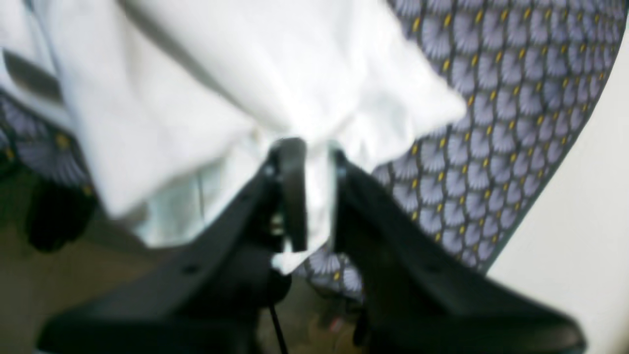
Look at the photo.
### The T-shirt at pixel (245,73): less than 20 centimetres from camera? Format: JSON
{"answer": true}

### Can you tell how far the spot at (473,107) is from the camera, in cm? Format: JSON
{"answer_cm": 22.0}

### Give the depth of the spot at (485,73) relative to the camera. In cm, please. Format: JSON
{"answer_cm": 21.5}

### When you look at this picture and think about how far things are from the camera, which would you say is nearer, the spot at (376,49) or the spot at (93,259)? Format: JSON
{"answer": "spot at (376,49)"}

### Along the viewing direction, how far away is the spot at (393,99), in cm? Format: JSON
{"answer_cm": 14.3}

### please estimate depth for the spot at (324,65)
In cm, please. Format: JSON
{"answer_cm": 13.6}

### What's the 3D distance the T-shirt at pixel (245,73) to the spot at (324,65), in cm? Format: JSON
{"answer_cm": 3.9}

